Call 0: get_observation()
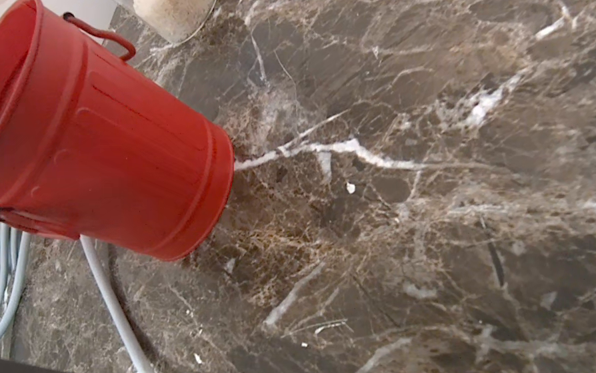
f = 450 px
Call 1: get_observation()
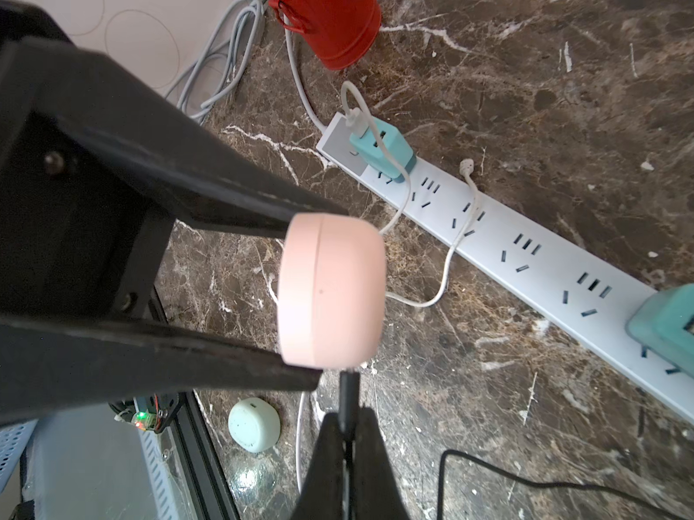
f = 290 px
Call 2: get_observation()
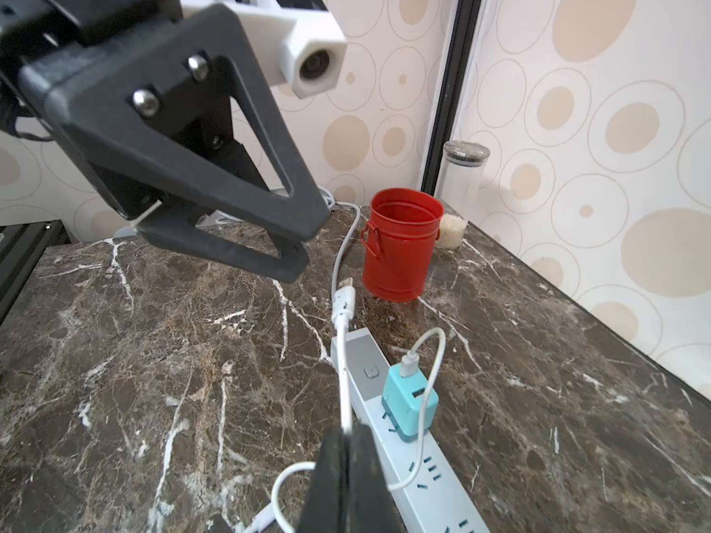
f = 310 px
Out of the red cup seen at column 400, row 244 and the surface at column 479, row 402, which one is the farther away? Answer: red cup seen at column 400, row 244
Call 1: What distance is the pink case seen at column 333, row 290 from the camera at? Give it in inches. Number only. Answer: 2.7
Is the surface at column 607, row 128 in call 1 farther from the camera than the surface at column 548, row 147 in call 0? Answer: yes
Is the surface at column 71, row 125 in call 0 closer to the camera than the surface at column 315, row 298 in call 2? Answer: yes
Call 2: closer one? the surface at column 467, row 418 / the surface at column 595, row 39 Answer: surface at column 467, row 418
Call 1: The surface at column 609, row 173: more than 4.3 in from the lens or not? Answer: yes
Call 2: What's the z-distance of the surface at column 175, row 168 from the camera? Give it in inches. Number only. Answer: 3.7
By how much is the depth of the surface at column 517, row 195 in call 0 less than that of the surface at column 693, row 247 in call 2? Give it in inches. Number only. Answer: 8.7
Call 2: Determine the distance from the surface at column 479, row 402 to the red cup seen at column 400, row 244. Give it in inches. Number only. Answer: 7.1
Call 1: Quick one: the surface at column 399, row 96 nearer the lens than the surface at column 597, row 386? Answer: no
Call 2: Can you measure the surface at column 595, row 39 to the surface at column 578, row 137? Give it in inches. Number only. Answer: 4.6
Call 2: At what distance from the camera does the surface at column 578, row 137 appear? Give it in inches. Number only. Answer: 18.7
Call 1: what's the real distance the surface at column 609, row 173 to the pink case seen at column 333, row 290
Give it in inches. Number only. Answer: 9.5
